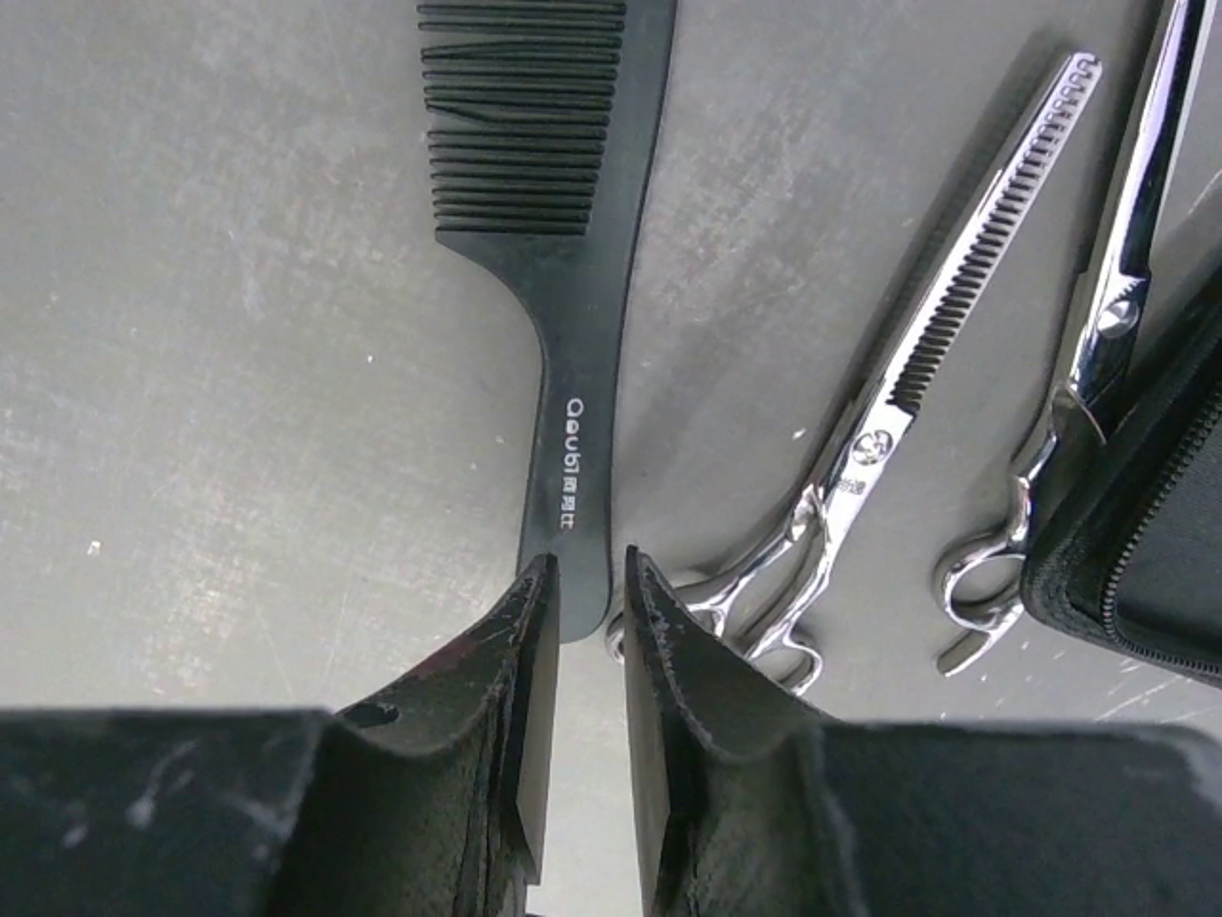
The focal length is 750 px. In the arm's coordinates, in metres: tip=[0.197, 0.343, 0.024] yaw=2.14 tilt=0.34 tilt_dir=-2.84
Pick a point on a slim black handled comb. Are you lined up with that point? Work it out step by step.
Slim black handled comb: pixel (545, 90)
Going straight down, the gripper lands at: (589, 543)
Offset right in the picture ≈ -0.007 m
Offset up in the picture ≈ 0.084 m
Picture right, in the arm's axes = (cos(yaw), sin(yaw)) = (cos(2.14), sin(2.14)) = (-0.539, 0.842)
Picture up, in the arm's axes = (-sin(yaw), cos(yaw)) = (-0.842, -0.539)
Move = offset right · picture right + offset up · picture up = -0.007 · (-0.539, 0.842) + 0.084 · (-0.842, -0.539) = (-0.067, -0.051) m
New position = tip + move = (0.197, 0.343) + (-0.067, -0.051) = (0.130, 0.292) m
Length of the move = √((-0.067)² + (-0.051)²) = 0.084 m
Lined up (within 0.02 m)? 0.084 ≥ 0.02, so no
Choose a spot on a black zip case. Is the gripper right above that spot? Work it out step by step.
Black zip case: pixel (1138, 524)
Going straight down, the gripper lands at: (589, 543)
Offset right in the picture ≈ 0.094 m
Offset up in the picture ≈ 0.019 m
Picture right, in the arm's axes = (cos(yaw), sin(yaw)) = (cos(2.14), sin(2.14)) = (-0.539, 0.842)
Picture up, in the arm's axes = (-sin(yaw), cos(yaw)) = (-0.842, -0.539)
Move = offset right · picture right + offset up · picture up = 0.094 · (-0.539, 0.842) + 0.019 · (-0.842, -0.539) = (-0.067, 0.069) m
New position = tip + move = (0.197, 0.343) + (-0.067, 0.069) = (0.130, 0.412) m
Length of the move = √((-0.067)² + 0.069²) = 0.096 m
Lined up (within 0.02 m)? 0.096 ≥ 0.02, so no
